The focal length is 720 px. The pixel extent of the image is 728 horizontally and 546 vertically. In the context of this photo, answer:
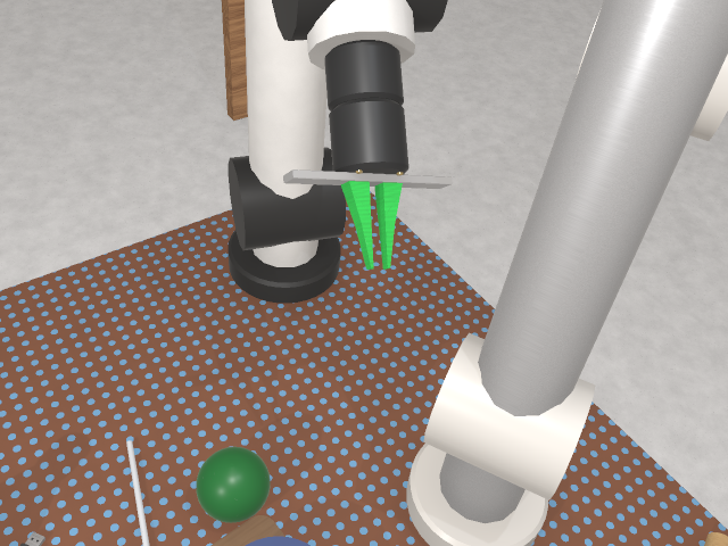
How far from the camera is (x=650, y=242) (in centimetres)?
247.5

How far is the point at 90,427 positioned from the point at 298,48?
42.5 cm

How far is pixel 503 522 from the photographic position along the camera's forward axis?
0.65 m

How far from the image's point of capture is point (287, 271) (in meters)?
0.86

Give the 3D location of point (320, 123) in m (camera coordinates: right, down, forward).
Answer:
(-0.045, -0.154, 0.744)

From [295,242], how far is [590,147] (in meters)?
0.45

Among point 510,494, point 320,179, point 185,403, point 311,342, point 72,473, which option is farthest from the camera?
point 311,342

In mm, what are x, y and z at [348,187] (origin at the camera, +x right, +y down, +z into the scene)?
(-11, -62, 521)

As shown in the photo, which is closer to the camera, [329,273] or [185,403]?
[185,403]

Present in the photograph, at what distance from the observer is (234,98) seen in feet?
8.88

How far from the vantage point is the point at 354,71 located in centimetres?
51.3

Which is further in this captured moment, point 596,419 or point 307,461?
point 596,419

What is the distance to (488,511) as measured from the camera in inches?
25.03

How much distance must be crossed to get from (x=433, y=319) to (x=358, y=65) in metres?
0.42

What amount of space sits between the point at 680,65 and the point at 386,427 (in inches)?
18.72

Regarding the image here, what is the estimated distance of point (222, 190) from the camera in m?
2.47

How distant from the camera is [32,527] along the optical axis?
0.65m
